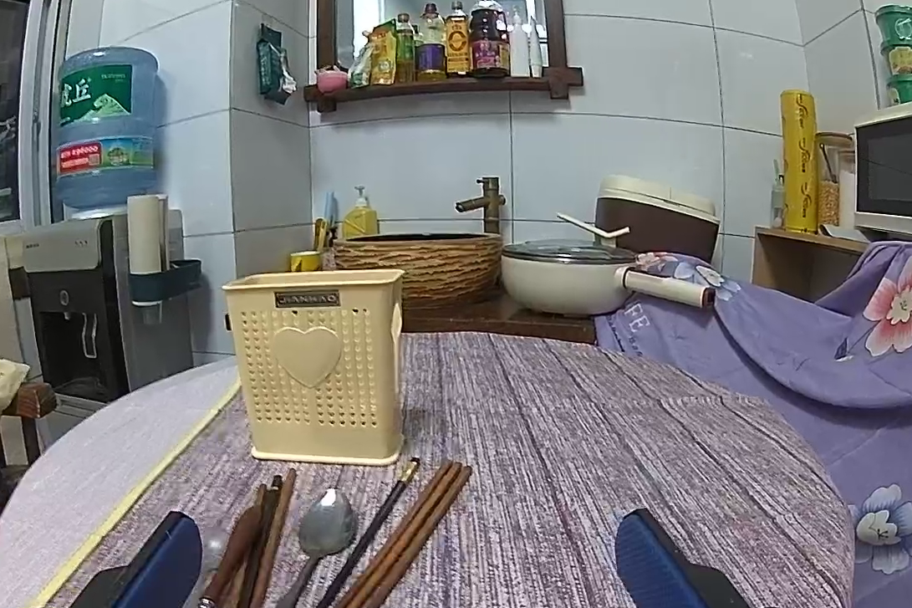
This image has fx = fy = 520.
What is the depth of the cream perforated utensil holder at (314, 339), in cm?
43.9
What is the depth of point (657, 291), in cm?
83.4
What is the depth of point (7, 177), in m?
0.983
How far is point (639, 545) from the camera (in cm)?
9.5
